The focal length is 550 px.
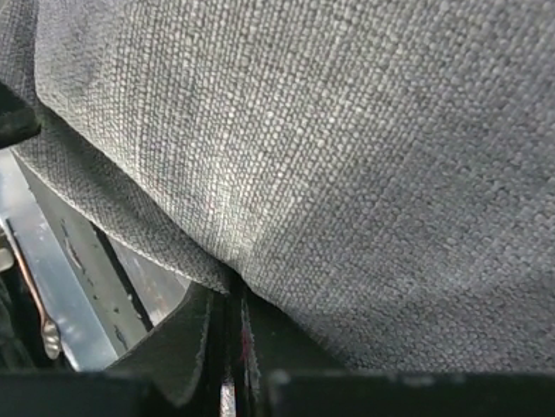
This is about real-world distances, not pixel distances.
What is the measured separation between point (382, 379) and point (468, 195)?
0.048m

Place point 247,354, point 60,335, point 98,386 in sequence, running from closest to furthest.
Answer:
point 98,386
point 247,354
point 60,335

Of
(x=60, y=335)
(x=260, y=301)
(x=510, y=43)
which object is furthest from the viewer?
(x=60, y=335)

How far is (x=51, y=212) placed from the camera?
1.236 ft

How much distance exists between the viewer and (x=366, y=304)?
9.4cm

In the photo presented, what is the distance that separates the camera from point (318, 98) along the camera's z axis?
8.0 cm

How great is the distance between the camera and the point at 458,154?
0.245 ft

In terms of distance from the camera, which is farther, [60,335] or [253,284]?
[60,335]

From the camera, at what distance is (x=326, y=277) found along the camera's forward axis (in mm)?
95

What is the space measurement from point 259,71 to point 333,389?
58 millimetres

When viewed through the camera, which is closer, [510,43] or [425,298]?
[510,43]

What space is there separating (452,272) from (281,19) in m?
0.045

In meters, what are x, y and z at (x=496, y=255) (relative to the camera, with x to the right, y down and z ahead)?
(0.031, 0.006, 0.080)

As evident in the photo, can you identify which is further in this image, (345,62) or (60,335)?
(60,335)

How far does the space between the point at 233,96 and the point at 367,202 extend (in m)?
0.027

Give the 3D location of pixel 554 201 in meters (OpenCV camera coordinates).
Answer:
(0.035, -0.001, 0.072)

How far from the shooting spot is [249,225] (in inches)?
3.85

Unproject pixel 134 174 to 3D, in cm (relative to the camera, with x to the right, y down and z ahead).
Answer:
(-2.8, -0.7, 10.6)

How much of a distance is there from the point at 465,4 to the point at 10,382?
62 millimetres

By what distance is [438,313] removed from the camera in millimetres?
89

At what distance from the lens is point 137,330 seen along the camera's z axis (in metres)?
0.327

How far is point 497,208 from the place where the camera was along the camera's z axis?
7.6 centimetres
